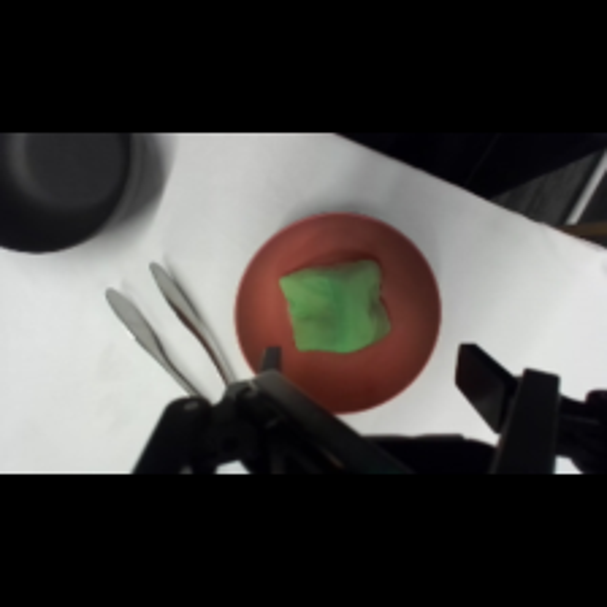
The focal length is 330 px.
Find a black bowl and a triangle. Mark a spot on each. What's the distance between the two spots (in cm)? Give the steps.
Black bowl: pixel (69, 191), depth ≈ 31.2 cm
Triangle: pixel (334, 310), depth ≈ 29.6 cm
Gap in the image plane ≈ 27.6 cm
Depth gap = 31.2 - 29.6 = 1.6 cm
Total distance = √(gap in the image plane² + depth gap²) = √(27.6² + 1.6²) = 27.6 cm
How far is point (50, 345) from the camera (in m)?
0.343
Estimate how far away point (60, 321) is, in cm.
33.8
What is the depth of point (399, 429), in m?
0.359
